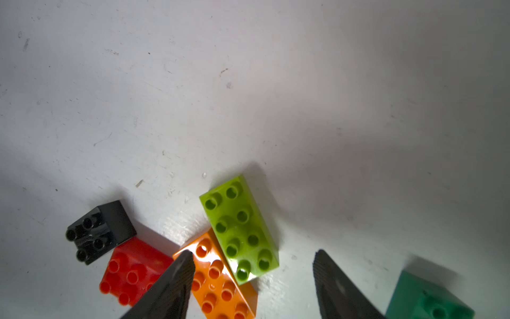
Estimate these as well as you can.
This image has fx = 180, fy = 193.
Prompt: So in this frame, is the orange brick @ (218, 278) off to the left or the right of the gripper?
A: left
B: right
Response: A

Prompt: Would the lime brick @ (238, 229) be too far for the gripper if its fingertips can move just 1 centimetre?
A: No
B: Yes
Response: B

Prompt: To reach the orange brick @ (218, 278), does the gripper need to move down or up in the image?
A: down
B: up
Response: A

